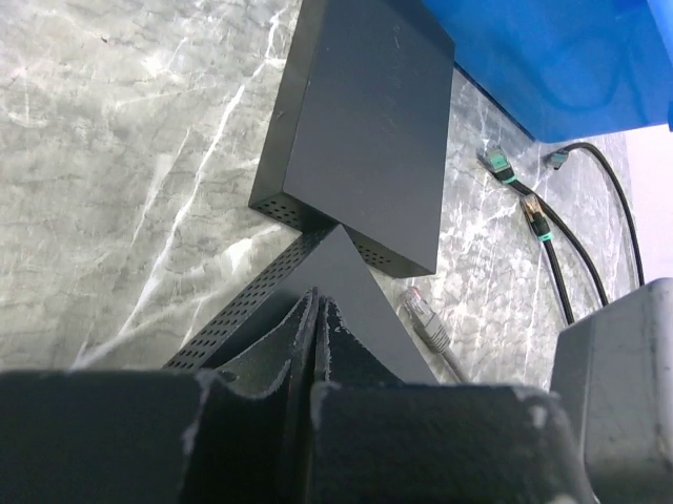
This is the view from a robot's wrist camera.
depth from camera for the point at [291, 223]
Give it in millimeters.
179 mm
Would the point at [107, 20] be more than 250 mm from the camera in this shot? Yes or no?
No
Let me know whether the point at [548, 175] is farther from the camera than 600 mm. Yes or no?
No
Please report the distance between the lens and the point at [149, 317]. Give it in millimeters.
139 mm
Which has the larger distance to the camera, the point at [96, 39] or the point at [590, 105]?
The point at [590, 105]
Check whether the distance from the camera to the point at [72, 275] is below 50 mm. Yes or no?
No
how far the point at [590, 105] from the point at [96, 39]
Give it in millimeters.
342 mm
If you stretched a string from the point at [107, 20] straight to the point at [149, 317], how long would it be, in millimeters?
105 mm
